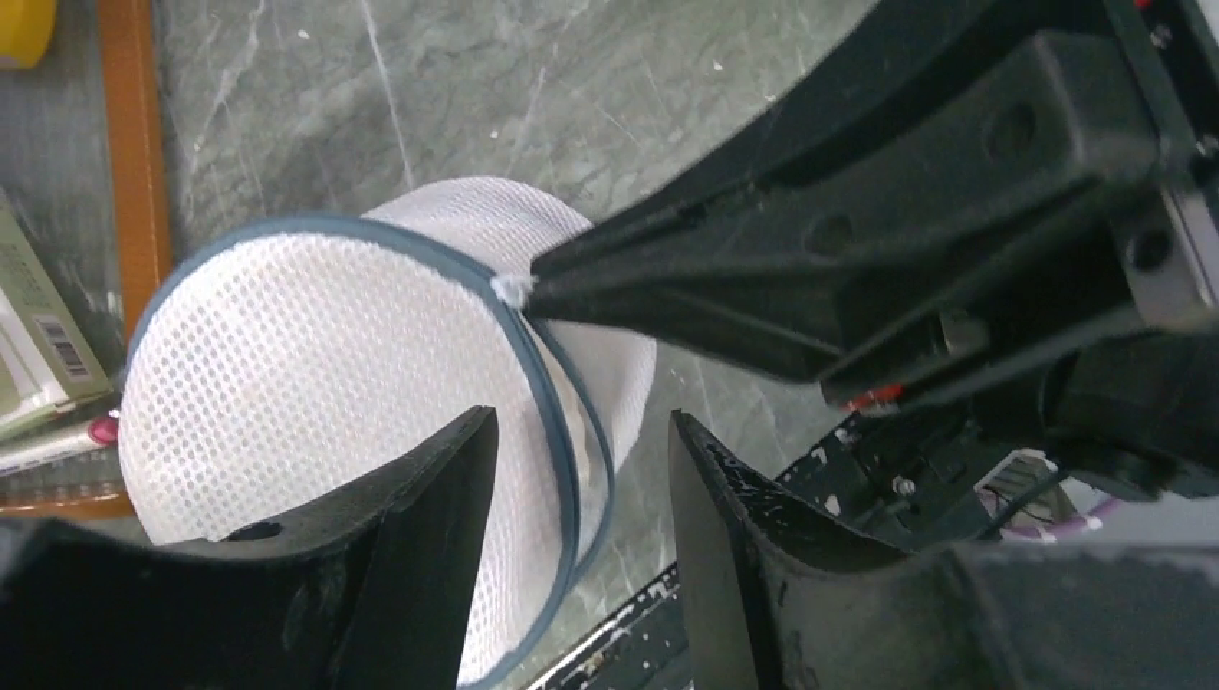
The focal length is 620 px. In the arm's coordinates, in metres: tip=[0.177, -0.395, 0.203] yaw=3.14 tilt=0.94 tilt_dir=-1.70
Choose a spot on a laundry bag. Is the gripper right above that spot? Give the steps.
Laundry bag: at (316, 374)
Where the gripper would land: (572, 415)
Gap right in the image ≈ -0.073 m
Gap up in the image ≈ 0.011 m
Image right, in the arm's axes = (cos(yaw), sin(yaw)) = (cos(3.14), sin(3.14)) = (-1.000, 0.002)
Image up, in the arm's axes = (-sin(yaw), cos(yaw)) = (-0.002, -1.000)
Move = gap right * image right + gap up * image up = -0.073 * (-1.000, 0.002) + 0.011 * (-0.002, -1.000) = (0.073, -0.011) m
Target = tip + move = (0.177, -0.395) + (0.073, -0.011) = (0.250, -0.406) m
Distance to move = sqrt(0.073^2 + (-0.011)^2) = 0.074 m
Lined up (within 0.02 m)? 0.074 >= 0.02, so no
